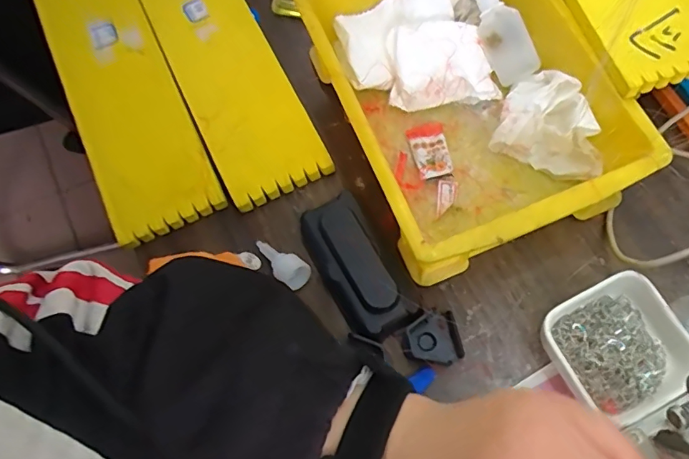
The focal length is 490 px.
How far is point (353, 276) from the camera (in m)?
0.332
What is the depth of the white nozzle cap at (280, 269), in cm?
35.3
